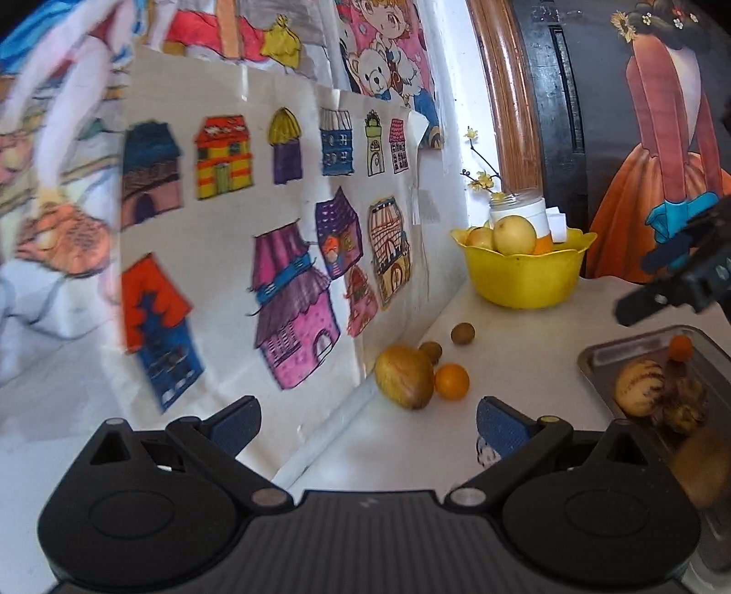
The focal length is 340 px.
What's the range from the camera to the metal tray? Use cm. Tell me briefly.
Around 30 cm.
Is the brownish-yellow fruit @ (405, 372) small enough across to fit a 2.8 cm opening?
Nope.
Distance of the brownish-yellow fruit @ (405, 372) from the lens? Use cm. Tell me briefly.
30 cm from the camera.
